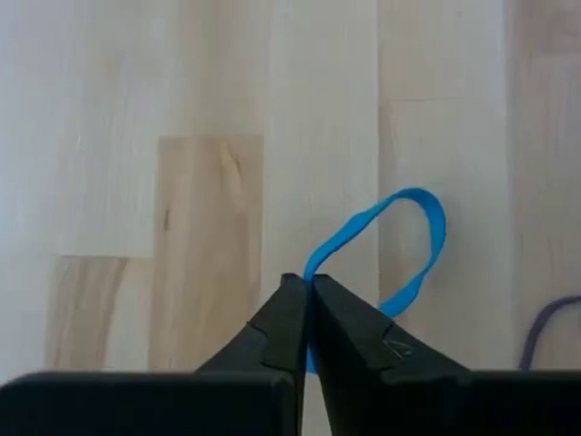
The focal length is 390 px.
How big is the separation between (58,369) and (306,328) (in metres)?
0.131

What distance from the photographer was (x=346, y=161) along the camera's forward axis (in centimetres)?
15.1

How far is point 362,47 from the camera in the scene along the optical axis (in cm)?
15.5

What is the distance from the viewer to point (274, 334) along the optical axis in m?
0.070

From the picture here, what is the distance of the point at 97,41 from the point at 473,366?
0.196 m

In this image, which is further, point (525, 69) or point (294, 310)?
point (525, 69)

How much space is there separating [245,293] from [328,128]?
71 millimetres

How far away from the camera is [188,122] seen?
15.7 cm

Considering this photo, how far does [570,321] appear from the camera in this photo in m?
0.139

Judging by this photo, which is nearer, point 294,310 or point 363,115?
point 294,310

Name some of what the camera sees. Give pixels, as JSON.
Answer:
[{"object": "dark rubber band", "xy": [577, 333]}, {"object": "blue rubber band", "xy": [403, 242]}]

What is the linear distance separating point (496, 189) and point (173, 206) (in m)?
0.122

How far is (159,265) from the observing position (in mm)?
152

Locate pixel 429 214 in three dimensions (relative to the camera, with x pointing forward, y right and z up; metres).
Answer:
(0.146, 0.051, 0.001)

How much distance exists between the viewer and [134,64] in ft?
0.529

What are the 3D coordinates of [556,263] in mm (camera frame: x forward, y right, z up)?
(142, 94, -16)

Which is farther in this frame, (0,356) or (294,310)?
(0,356)

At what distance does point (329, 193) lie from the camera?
15.0 centimetres
